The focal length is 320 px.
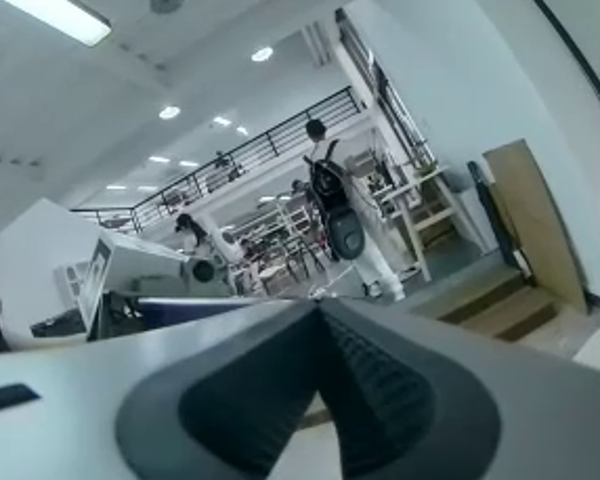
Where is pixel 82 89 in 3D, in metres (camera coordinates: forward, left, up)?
(2.246, 1.908, 1.170)

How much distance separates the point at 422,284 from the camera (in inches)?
105.76

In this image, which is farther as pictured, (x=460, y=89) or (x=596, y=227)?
(x=460, y=89)

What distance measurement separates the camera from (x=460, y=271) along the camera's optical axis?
2476mm

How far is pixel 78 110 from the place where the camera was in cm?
249.8

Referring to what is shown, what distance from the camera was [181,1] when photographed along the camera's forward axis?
4.625ft

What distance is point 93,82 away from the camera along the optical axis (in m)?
2.231

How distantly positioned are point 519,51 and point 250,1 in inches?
84.22

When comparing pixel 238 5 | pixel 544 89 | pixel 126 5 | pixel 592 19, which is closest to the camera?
pixel 592 19

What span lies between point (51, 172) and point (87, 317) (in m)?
3.979

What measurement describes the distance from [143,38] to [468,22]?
234.1 cm

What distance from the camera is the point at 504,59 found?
1056 mm

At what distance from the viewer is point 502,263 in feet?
7.165

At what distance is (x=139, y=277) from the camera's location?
0.215 m

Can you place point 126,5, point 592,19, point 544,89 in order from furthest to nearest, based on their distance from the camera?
point 126,5
point 544,89
point 592,19

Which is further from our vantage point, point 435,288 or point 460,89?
point 435,288

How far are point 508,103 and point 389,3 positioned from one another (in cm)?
132.7

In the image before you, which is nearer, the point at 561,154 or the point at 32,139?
the point at 561,154

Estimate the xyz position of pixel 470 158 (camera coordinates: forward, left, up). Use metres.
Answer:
(2.246, -1.358, 0.595)

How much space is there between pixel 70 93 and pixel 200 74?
1.162 metres

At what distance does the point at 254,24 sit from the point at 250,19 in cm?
6.1

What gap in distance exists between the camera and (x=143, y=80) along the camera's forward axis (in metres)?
2.334

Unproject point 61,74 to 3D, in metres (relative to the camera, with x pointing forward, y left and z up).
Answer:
(1.946, 1.904, 1.153)
